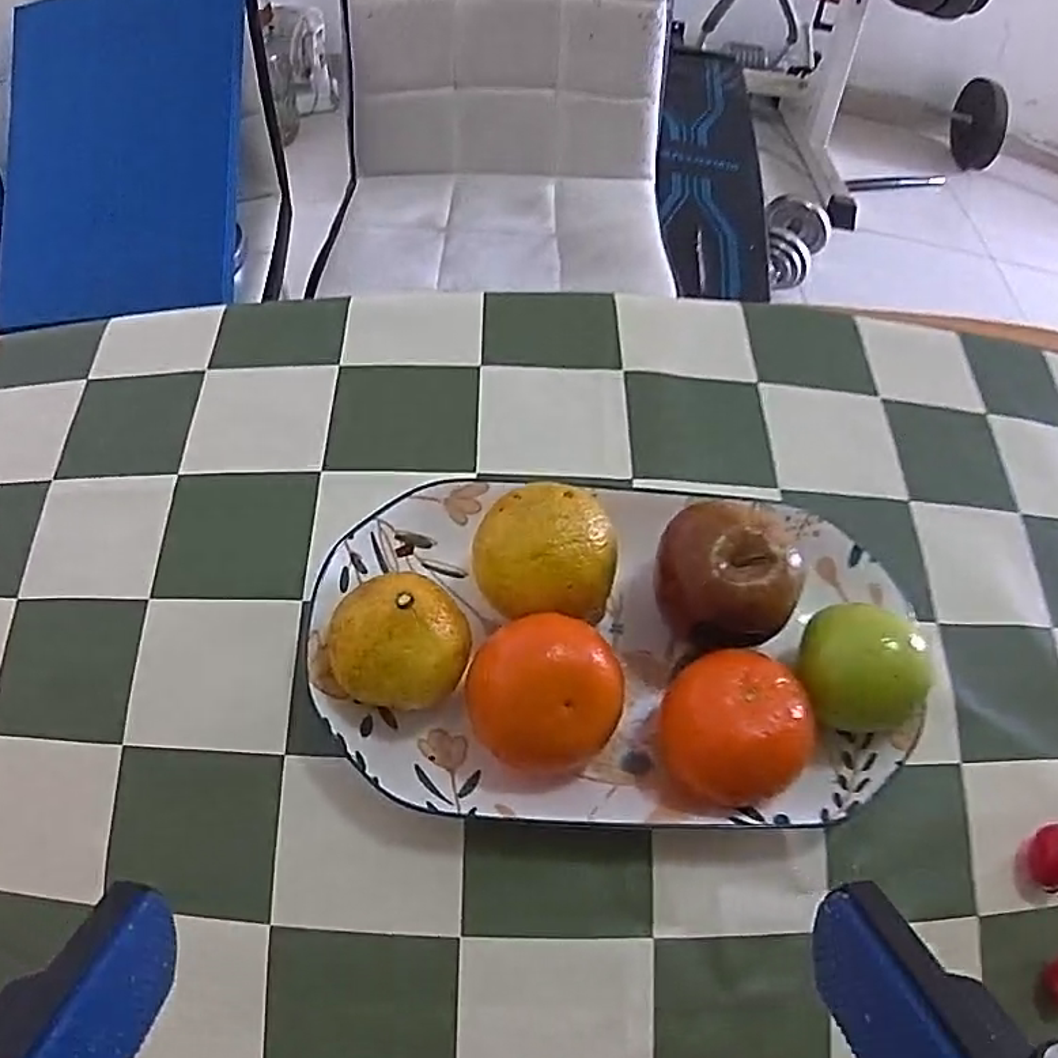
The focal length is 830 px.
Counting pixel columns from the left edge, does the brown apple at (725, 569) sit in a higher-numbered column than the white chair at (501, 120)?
yes
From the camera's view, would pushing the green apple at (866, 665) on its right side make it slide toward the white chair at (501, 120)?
yes
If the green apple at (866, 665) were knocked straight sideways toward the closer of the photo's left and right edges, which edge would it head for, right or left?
right
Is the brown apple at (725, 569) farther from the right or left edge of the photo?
left
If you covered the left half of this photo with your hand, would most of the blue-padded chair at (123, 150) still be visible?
no
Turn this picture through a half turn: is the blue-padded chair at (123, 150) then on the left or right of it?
right
